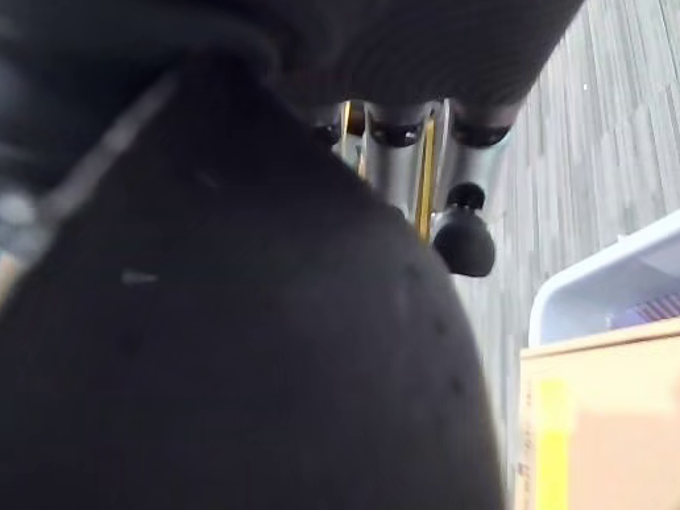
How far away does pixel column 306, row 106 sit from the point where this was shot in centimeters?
about 7.7 centimeters
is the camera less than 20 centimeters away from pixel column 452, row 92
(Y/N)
Y
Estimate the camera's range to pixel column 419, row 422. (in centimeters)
about 6.1 centimeters
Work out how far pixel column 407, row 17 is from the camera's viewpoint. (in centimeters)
about 6.5 centimeters
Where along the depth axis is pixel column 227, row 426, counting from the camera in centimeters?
about 4.8 centimeters
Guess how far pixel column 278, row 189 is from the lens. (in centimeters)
about 6.1 centimeters
